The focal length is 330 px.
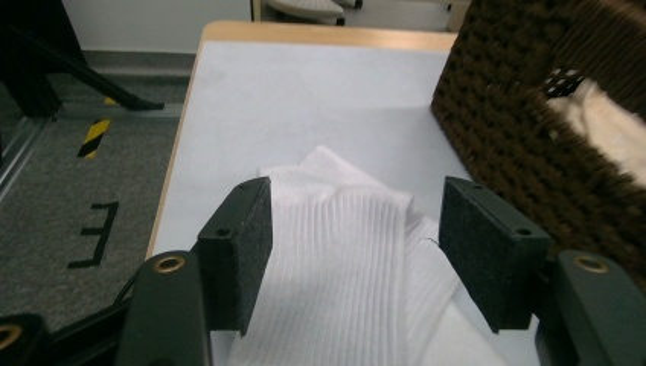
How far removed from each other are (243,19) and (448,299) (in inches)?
54.92

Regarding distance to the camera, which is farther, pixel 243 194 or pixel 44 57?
pixel 44 57

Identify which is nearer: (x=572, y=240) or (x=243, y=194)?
(x=243, y=194)

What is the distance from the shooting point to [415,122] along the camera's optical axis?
0.278 meters

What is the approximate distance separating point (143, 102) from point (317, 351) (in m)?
1.275

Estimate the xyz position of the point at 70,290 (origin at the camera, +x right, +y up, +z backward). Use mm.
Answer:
(-593, -252, -769)

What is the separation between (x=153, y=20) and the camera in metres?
1.270

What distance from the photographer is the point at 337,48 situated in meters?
0.354

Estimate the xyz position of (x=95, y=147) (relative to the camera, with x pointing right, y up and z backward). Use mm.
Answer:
(-750, 118, -1078)

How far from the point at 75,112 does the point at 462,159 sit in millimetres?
1366

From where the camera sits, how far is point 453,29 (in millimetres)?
2019

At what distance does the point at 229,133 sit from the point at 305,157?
0.061 meters

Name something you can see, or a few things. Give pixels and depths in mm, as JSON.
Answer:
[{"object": "basket wall", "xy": [518, 130], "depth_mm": 194}, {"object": "white socks", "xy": [358, 258], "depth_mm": 186}]

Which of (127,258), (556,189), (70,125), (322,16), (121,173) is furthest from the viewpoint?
(322,16)

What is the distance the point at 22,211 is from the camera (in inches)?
35.33

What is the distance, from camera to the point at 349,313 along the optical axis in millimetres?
164

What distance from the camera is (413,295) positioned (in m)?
0.174

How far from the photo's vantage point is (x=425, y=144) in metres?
0.260
